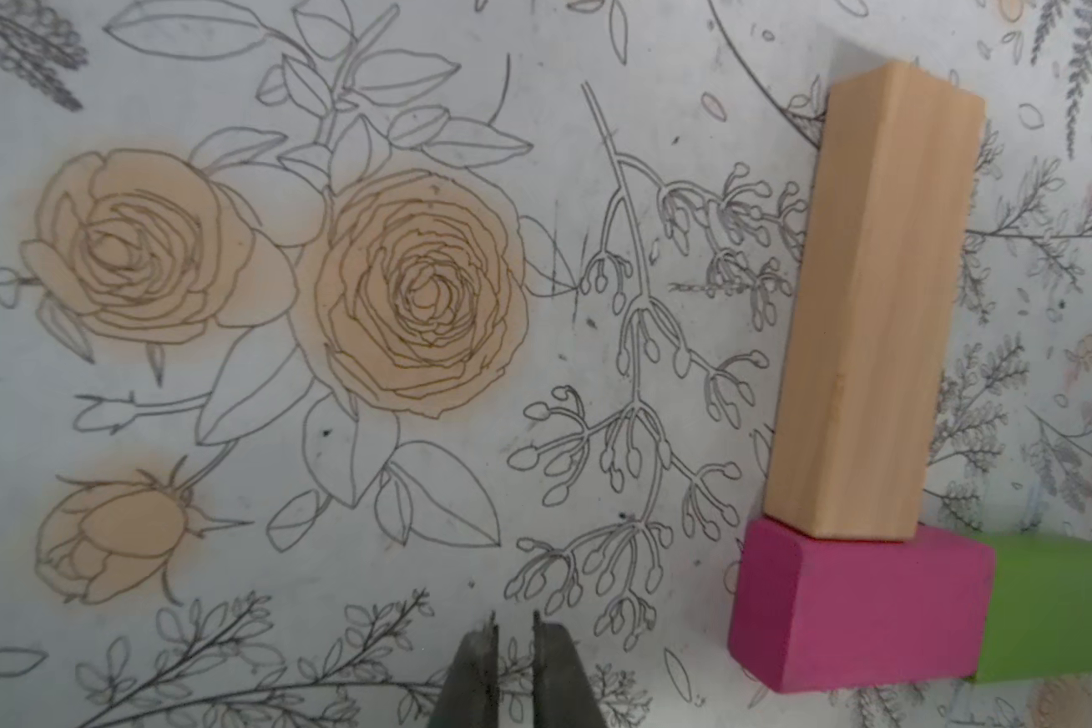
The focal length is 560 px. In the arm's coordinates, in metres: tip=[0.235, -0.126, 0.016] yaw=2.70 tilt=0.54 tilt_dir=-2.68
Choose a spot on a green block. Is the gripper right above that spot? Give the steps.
Green block: pixel (1052, 609)
Spot straight below the gripper: (489, 626)
Offset right in the picture: about 0.142 m
Offset up in the picture: about -0.017 m (measured parallel to the ground, though from here the point appears above the landing spot)
Picture right, in the arm's axes = (cos(yaw), sin(yaw)) = (cos(2.70), sin(2.70)) = (-0.904, 0.427)
Picture up, in the arm's axes = (-sin(yaw), cos(yaw)) = (-0.427, -0.904)
Move = offset right * picture right + offset up * picture up = 0.142 * (-0.904, 0.427) + (-0.017) * (-0.427, -0.904) = (-0.121, 0.076) m
Goal = tip + move = (0.235, -0.126) + (-0.121, 0.076) = (0.114, -0.050) m
Length of the move = sqrt((-0.121)^2 + 0.076^2) = 0.143 m
Lined up (within 0.02 m)? 0.143 >= 0.02, so no
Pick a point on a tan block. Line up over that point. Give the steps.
Tan block: pixel (874, 296)
Spot straight below the gripper: (489, 626)
Offset right in the picture: about 0.073 m
Offset up in the picture: about 0.056 m
Picture right, in the arm's axes = (cos(yaw), sin(yaw)) = (cos(2.70), sin(2.70)) = (-0.904, 0.427)
Picture up, in the arm's axes = (-sin(yaw), cos(yaw)) = (-0.427, -0.904)
Move = offset right * picture right + offset up * picture up = 0.073 * (-0.904, 0.427) + 0.056 * (-0.427, -0.904) = (-0.090, -0.019) m
Goal = tip + move = (0.235, -0.126) + (-0.090, -0.019) = (0.145, -0.145) m
Length of the move = sqrt((-0.090)^2 + (-0.019)^2) = 0.092 m
Already lined up (within 0.02 m)? 0.092 >= 0.02, so no
